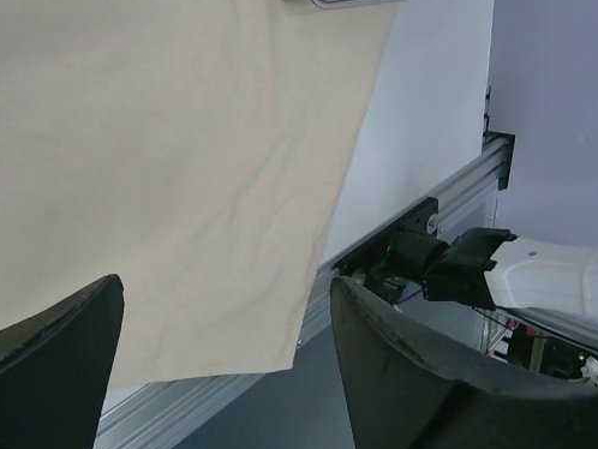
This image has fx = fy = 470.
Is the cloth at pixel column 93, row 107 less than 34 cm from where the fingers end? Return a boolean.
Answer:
True
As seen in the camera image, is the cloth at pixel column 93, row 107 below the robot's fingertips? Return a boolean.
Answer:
False
